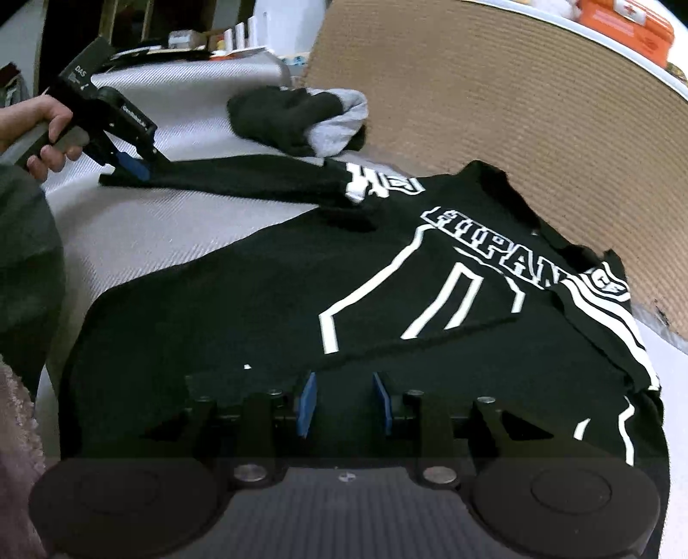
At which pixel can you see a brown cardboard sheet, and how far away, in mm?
[495, 99], 379 mm

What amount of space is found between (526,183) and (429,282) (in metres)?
0.285

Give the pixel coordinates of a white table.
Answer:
(181, 224)

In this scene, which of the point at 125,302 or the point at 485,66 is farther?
the point at 485,66

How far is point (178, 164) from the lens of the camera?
0.370m

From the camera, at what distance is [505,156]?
1.340 feet

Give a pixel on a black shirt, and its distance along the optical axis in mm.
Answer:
(241,327), 209 mm

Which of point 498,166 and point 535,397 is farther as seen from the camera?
point 498,166

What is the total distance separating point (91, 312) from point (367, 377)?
20.1 centimetres

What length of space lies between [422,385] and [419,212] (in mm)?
232

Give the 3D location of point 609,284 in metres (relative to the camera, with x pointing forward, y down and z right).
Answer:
(0.289, -0.019, 0.322)

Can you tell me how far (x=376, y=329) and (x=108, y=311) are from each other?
19.5cm

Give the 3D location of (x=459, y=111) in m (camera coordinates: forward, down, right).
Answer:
(0.426, -0.297, 0.190)

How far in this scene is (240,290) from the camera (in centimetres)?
23.2

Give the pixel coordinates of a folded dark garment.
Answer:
[280, 118]

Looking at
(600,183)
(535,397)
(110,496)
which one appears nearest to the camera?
(110,496)

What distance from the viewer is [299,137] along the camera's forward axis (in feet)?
1.539

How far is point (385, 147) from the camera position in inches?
21.04

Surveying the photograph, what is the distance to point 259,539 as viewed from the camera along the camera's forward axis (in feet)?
0.130

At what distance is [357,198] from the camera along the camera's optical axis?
1.127ft

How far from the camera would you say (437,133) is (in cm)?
46.5
